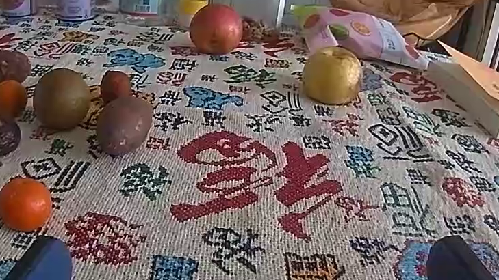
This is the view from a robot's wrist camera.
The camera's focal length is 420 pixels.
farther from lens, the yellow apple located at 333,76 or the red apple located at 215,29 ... The red apple.
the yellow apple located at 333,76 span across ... 6.1 cm.
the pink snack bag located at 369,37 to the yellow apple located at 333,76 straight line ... 20.9 cm.
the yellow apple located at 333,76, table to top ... 4.9 cm.
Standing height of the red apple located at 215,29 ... 5.6 cm.
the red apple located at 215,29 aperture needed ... 6.7 cm.
